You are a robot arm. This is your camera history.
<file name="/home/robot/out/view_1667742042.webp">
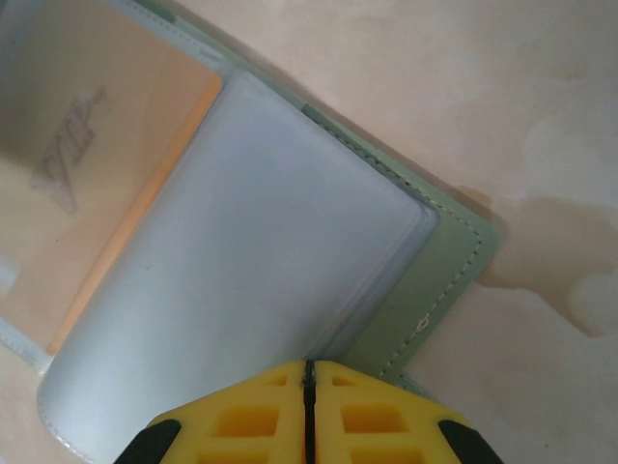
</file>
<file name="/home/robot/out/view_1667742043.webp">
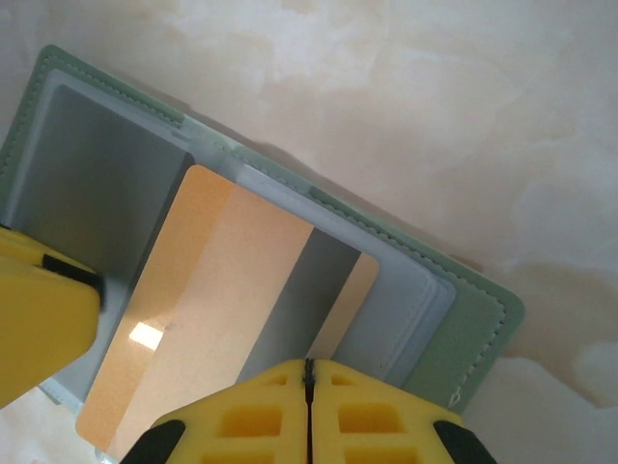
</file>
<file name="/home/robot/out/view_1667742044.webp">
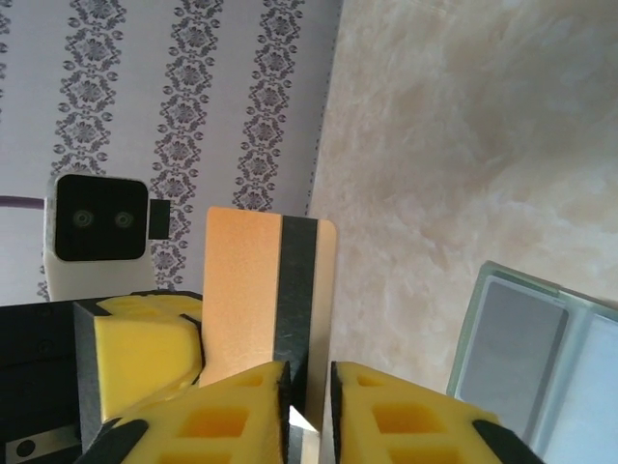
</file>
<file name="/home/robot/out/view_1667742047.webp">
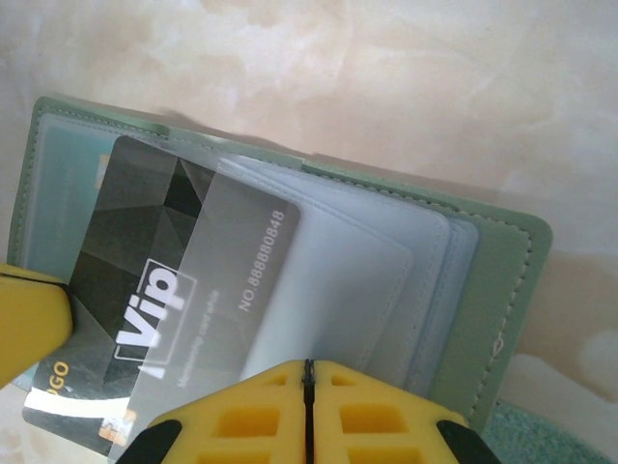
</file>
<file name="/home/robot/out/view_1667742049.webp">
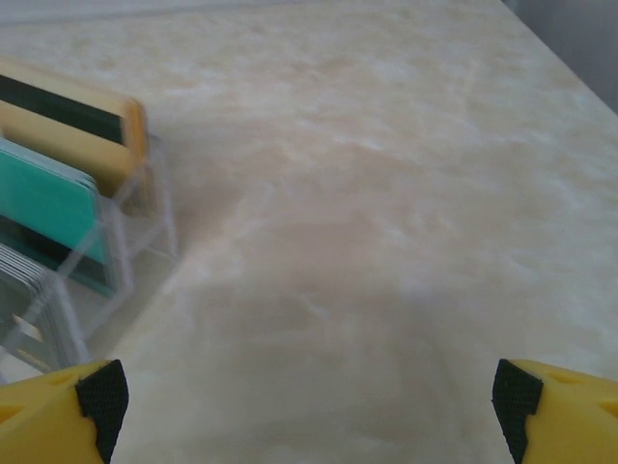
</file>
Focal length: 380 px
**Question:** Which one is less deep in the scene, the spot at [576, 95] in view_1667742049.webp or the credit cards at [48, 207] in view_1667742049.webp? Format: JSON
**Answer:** {"estimate": "credit cards at [48, 207] in view_1667742049.webp"}

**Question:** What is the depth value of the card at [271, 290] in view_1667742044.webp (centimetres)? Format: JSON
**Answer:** {"estimate_cm": 10.1}

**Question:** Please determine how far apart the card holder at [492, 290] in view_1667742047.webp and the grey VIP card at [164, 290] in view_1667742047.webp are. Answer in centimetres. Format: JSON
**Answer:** {"estimate_cm": 8.0}

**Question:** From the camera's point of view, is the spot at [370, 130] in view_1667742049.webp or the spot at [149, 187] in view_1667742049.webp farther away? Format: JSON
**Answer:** {"estimate": "spot at [370, 130] in view_1667742049.webp"}

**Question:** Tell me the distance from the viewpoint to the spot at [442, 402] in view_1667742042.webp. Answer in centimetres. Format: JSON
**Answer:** {"estimate_cm": 9.3}

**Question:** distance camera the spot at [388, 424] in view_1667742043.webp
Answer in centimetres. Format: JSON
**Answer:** {"estimate_cm": 7.0}

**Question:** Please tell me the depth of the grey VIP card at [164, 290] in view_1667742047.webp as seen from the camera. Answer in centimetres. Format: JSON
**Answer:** {"estimate_cm": 9.9}

